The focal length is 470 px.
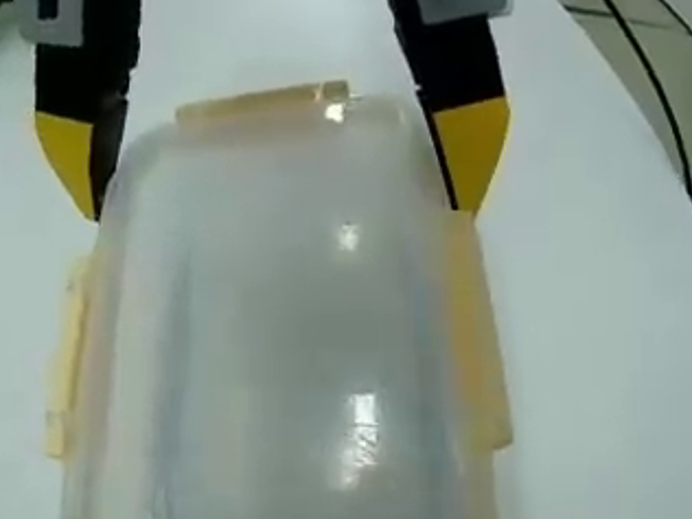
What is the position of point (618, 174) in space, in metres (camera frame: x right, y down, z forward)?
(0.152, -0.052, 0.224)

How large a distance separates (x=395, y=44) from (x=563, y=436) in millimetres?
251

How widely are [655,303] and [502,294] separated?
8.2 centimetres

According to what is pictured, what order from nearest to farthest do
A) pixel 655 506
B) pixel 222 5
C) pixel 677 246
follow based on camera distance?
1. pixel 655 506
2. pixel 677 246
3. pixel 222 5

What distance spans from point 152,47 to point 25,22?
0.831ft

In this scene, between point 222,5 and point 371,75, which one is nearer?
point 371,75

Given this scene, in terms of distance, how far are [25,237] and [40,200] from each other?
0.027 metres

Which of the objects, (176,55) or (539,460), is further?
(176,55)

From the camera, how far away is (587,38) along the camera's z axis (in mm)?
293

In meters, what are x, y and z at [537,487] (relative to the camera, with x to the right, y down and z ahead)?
(0.075, 0.083, 0.150)

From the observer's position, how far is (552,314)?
0.609 ft

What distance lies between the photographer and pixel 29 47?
36.5cm

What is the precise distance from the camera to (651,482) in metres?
0.145

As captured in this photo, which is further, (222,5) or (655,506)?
(222,5)

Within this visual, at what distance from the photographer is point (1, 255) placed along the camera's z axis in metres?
0.224

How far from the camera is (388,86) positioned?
0.264 m

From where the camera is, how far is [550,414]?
0.538 feet

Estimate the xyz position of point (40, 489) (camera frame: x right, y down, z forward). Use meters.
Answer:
(-0.135, 0.099, 0.155)

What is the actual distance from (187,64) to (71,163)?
20.5 centimetres

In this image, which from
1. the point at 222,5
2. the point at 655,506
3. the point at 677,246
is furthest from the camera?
the point at 222,5

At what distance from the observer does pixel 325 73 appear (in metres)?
0.273

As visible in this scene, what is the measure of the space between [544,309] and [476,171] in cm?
9.1

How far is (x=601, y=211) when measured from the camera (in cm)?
21.2
